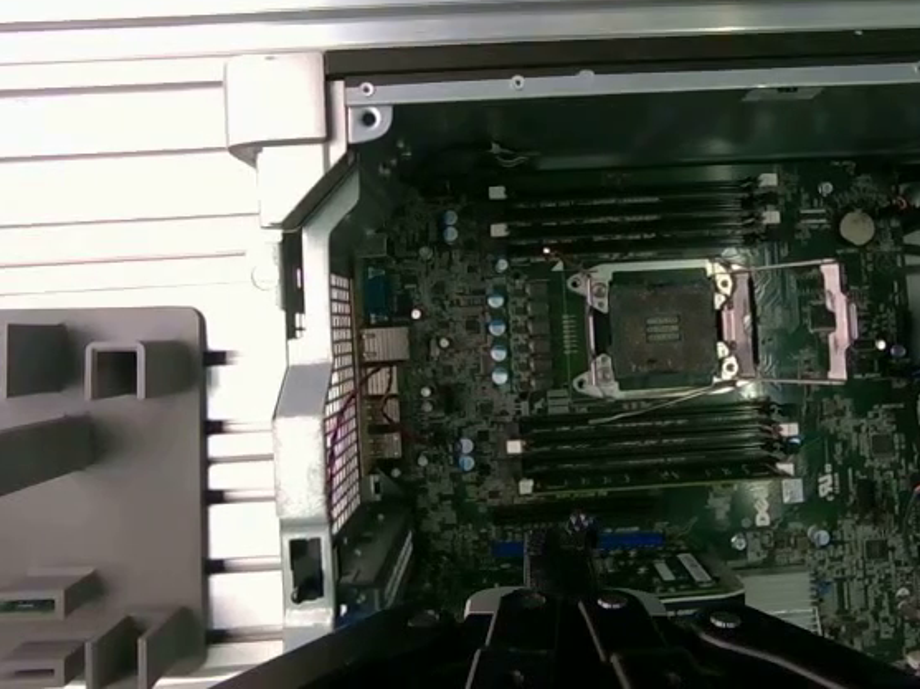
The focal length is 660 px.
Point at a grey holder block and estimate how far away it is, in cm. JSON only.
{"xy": [30, 357], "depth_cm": 34.4}
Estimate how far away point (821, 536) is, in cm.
35.6
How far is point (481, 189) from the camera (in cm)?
36.2
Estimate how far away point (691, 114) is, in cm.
25.5
